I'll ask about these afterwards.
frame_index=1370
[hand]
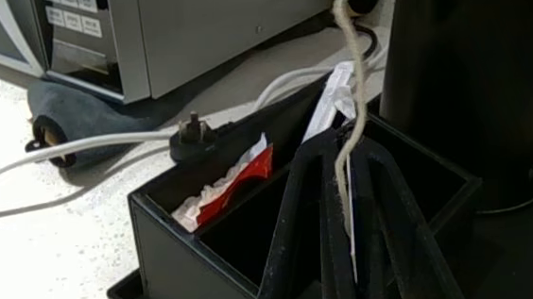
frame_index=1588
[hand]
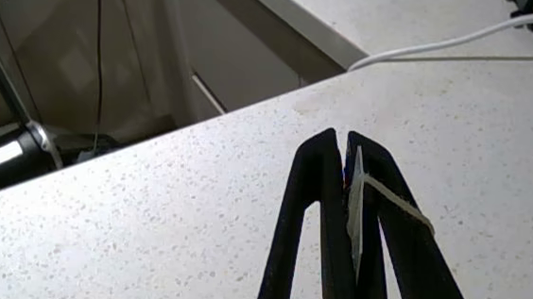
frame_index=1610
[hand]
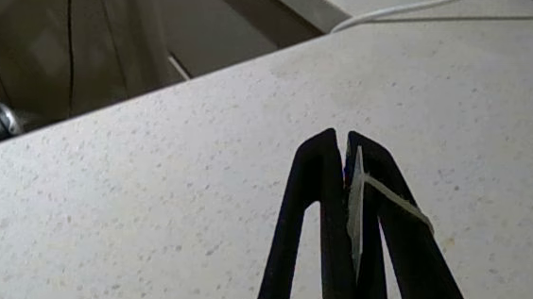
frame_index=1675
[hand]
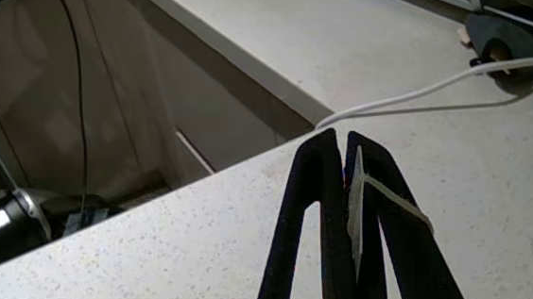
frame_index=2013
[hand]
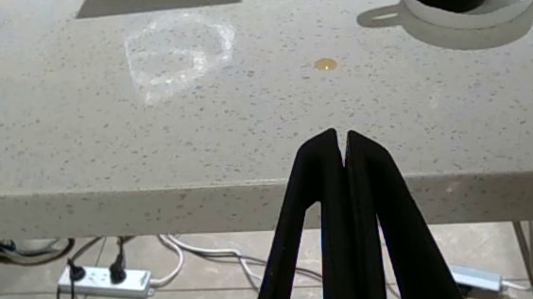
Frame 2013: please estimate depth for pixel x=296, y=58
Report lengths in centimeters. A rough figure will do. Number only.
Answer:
44
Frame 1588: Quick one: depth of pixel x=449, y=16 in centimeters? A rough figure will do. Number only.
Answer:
67
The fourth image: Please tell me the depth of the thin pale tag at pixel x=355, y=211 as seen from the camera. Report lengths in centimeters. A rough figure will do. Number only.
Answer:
11
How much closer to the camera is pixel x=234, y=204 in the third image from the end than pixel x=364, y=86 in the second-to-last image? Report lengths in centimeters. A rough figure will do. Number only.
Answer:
29
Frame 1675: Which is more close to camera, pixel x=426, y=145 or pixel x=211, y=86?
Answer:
pixel x=426, y=145
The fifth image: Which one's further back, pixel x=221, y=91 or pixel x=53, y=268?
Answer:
pixel x=53, y=268
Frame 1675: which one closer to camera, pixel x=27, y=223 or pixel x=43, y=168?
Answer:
pixel x=27, y=223
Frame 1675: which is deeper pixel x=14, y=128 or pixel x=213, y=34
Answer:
pixel x=14, y=128
